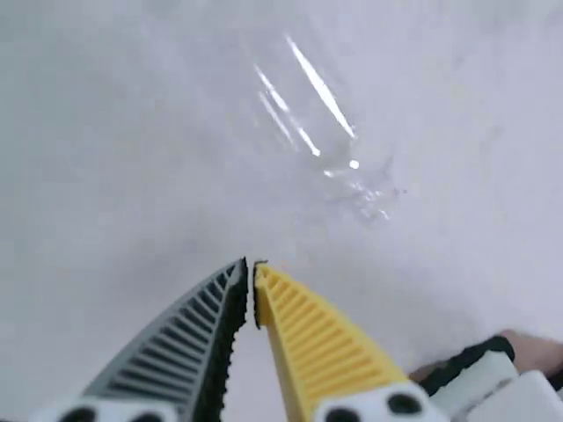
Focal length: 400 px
estimated depth of the surface at (x=226, y=192):
0.198 meters
the surface at (x=420, y=326) camera distance:
0.213 meters
the surface at (x=56, y=316) compared to the surface at (x=380, y=15), nearer:
The surface at (x=380, y=15)
depth order the surface at (x=112, y=265) vs the surface at (x=206, y=325) - farther:
The surface at (x=112, y=265)
the surface at (x=40, y=277) camera distance:
0.224 meters
Euclidean the surface at (x=206, y=325)–the surface at (x=226, y=192):
0.107 meters
